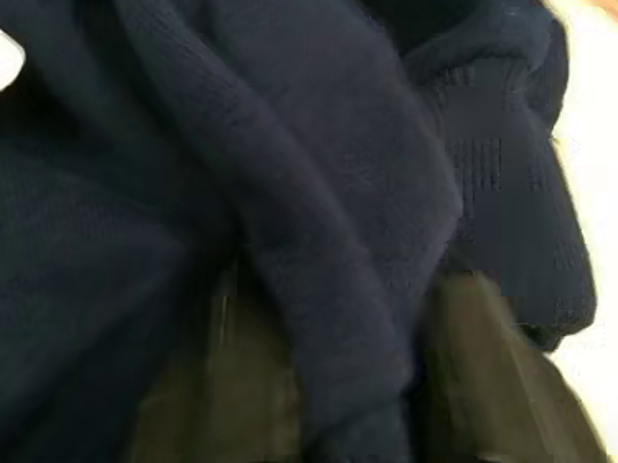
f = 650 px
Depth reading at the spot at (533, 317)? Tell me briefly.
Depth: 8.8 cm.
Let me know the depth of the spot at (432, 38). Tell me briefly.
Looks like 10.9 cm.
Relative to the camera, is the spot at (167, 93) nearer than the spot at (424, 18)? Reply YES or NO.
YES
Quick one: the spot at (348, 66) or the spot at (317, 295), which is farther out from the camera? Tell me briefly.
Farther: the spot at (348, 66)
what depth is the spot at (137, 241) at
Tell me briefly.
Roughly 8.6 cm.
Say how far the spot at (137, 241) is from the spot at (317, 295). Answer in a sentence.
The distance is about 3.1 cm.
